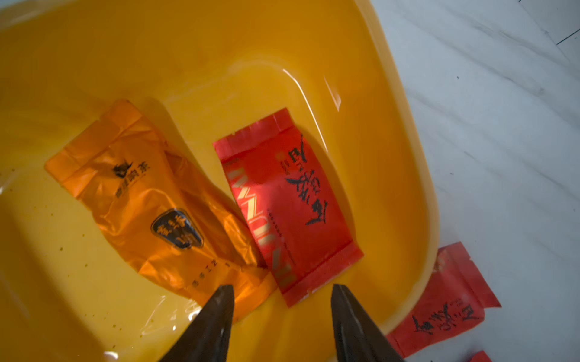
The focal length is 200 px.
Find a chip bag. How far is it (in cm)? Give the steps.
Pixel: (170, 224)
Endpoints: (88, 128), (248, 313)
Apparent size = √((248 − 88)² + (313 − 128)²) = 245 px
True size ≈ 13.1 cm
Depth = focal length × true size ÷ apparent size = 200 × 13.1 ÷ 245 = 10.7 cm
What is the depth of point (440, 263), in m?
0.181
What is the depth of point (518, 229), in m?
0.208
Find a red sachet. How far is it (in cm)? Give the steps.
Pixel: (285, 198)
Endpoints: (250, 125), (326, 282)
Apparent size = √((326 − 250)² + (282 − 125)²) = 174 px
True size ≈ 9.9 cm
Depth = focal length × true size ÷ apparent size = 200 × 9.9 ÷ 174 = 11.4 cm
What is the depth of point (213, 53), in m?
0.134
